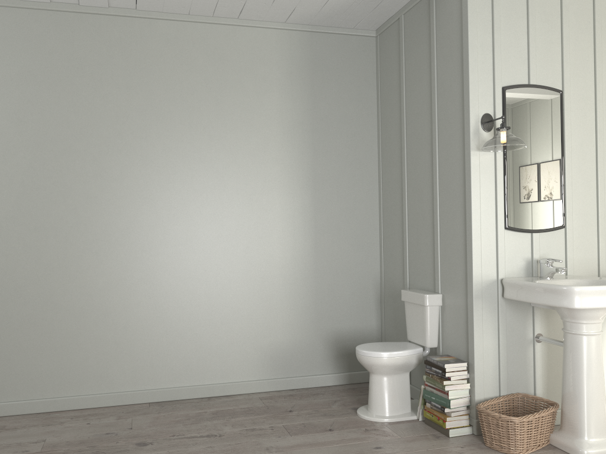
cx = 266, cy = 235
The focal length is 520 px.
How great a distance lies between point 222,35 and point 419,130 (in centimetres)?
159

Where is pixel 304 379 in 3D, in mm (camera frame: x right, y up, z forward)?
(289, -1097, 3979)

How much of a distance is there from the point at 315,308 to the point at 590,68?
2.41 m

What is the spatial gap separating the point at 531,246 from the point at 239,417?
6.87 feet

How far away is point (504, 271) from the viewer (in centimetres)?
305

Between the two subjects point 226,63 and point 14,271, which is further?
point 226,63

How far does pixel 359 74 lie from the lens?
13.5ft

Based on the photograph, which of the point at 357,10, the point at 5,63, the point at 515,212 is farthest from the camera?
the point at 357,10

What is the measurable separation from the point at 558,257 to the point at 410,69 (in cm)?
158

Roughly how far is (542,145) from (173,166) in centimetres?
240

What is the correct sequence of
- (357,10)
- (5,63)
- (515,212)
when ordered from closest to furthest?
1. (515,212)
2. (5,63)
3. (357,10)

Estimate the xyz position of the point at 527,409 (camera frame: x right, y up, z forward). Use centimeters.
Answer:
(152, -102, 304)

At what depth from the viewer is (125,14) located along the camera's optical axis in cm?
367

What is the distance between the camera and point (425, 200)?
3.51m

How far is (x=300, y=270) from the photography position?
3.99 metres

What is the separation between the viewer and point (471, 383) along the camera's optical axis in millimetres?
3040

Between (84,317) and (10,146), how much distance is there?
1251 mm

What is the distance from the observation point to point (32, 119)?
353 cm

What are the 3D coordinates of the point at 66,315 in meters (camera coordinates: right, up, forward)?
(-1.37, -0.55, 3.58)

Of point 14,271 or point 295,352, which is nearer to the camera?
point 14,271

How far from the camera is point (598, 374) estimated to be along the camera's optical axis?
8.96 feet

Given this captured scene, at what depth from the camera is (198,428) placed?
3.20m

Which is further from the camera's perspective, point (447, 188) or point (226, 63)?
point (226, 63)
